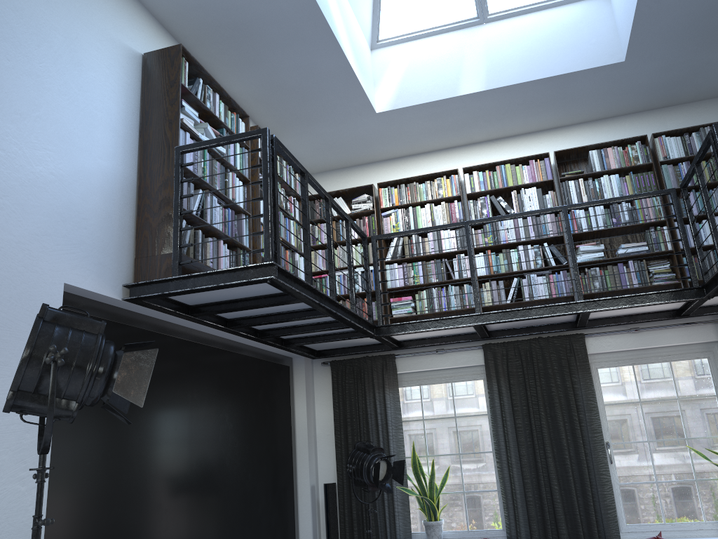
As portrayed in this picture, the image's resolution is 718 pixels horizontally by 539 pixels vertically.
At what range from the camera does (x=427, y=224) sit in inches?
247

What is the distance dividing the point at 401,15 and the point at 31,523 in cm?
499

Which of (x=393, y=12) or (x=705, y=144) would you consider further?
(x=393, y=12)

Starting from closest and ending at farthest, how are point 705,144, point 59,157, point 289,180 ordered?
point 59,157
point 705,144
point 289,180

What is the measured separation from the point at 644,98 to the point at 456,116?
5.97 ft

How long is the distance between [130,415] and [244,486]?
1.58 metres

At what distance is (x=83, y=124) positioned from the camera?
11.5 ft

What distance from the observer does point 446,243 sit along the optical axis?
20.2 feet

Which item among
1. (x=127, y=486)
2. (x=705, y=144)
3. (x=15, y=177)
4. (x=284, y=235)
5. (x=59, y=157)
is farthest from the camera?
(x=284, y=235)

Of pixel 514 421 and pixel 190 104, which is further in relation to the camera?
pixel 514 421

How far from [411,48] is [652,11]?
84.2 inches

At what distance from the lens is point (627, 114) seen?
248 inches

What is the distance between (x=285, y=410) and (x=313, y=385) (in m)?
0.56

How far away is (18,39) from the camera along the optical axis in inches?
122

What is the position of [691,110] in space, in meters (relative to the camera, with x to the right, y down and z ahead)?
(3.27, -1.32, 6.12)

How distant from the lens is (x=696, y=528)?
17.2ft

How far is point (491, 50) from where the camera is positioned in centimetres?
575

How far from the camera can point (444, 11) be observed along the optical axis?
5.84m

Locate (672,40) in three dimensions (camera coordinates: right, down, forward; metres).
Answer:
(2.58, -1.68, 5.12)

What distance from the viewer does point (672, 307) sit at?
5.47m

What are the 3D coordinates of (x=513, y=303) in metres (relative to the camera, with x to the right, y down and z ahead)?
(1.45, 0.55, 5.81)

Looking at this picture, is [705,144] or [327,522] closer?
[705,144]

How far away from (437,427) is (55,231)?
4182 millimetres
